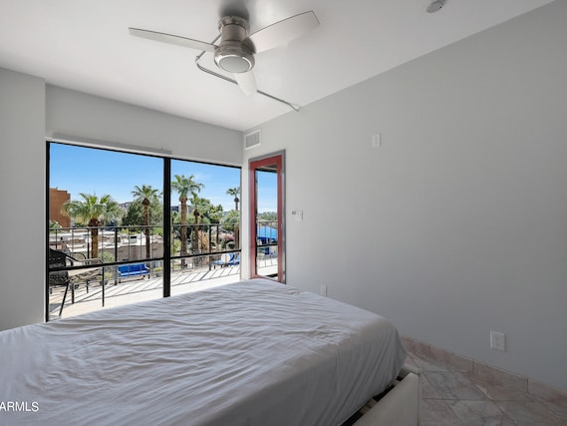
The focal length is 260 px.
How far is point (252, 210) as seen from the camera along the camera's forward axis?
413 centimetres

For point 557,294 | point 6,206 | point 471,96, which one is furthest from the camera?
point 6,206

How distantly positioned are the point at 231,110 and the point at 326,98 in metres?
1.25

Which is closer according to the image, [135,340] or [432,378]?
[135,340]

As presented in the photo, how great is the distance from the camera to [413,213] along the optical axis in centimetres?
231

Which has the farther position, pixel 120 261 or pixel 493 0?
pixel 120 261

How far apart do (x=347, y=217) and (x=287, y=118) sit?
167cm

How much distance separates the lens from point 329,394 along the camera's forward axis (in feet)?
3.34

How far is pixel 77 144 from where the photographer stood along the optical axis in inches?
115

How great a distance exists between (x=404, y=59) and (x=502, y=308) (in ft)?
7.16

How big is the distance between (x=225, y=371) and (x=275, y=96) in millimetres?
2879

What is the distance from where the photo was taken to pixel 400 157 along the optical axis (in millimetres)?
2396

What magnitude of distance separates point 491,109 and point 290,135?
219 centimetres

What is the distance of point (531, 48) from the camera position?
1729mm

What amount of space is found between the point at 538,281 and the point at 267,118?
337 cm

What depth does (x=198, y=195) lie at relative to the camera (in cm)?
415

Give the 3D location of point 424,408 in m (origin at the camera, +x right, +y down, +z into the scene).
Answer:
(0.90, 1.25, 1.63)

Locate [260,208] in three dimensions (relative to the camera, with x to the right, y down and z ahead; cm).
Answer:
(-36, -8, 408)

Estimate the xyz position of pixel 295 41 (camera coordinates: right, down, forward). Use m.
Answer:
(0.10, -1.38, 2.06)

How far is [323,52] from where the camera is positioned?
220cm

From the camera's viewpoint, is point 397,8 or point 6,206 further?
point 6,206

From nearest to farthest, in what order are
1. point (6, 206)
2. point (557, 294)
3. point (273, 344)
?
1. point (273, 344)
2. point (557, 294)
3. point (6, 206)

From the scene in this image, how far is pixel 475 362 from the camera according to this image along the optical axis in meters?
1.94
